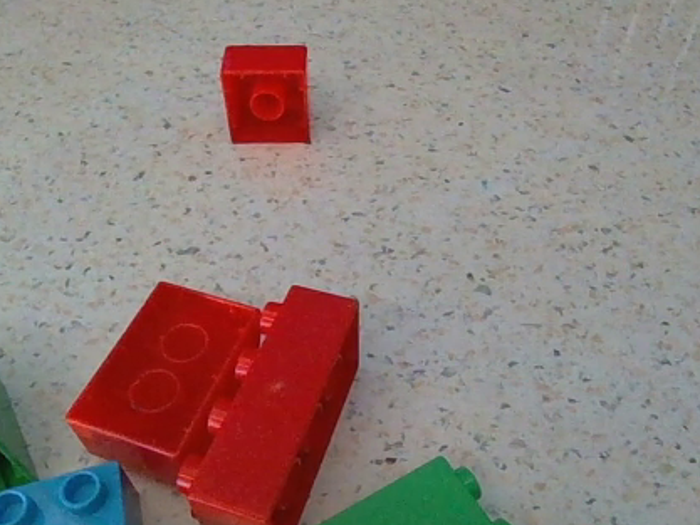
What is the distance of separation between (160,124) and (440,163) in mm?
116

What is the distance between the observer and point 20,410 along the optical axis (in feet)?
0.616

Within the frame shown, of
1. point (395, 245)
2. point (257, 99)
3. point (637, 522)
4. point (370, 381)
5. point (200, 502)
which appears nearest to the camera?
point (200, 502)

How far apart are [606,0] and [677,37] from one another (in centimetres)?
4.4

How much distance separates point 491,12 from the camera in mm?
340

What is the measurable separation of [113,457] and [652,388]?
6.05 inches

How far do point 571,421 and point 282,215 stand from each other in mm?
122

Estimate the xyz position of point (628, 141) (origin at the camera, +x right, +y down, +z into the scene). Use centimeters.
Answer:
(11.4, -4.9, 27.0)

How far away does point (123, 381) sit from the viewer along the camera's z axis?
166mm

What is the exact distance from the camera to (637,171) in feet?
0.844

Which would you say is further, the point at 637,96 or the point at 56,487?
the point at 637,96

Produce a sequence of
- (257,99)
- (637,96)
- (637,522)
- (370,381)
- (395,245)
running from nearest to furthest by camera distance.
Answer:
1. (637,522)
2. (370,381)
3. (395,245)
4. (257,99)
5. (637,96)

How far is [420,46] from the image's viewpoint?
1.044ft

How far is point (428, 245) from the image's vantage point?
0.231 m

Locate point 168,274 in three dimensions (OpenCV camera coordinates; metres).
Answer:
(-0.060, 0.004, 0.222)

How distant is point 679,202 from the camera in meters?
0.246

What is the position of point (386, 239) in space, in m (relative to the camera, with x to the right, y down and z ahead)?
(0.013, -0.008, 0.233)

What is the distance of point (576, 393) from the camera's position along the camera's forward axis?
0.623 feet

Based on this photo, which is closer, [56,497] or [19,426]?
[56,497]

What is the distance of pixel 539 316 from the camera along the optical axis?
21.0 centimetres

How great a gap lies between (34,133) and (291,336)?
0.562 ft

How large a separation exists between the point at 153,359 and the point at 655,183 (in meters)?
0.196

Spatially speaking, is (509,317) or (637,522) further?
(509,317)
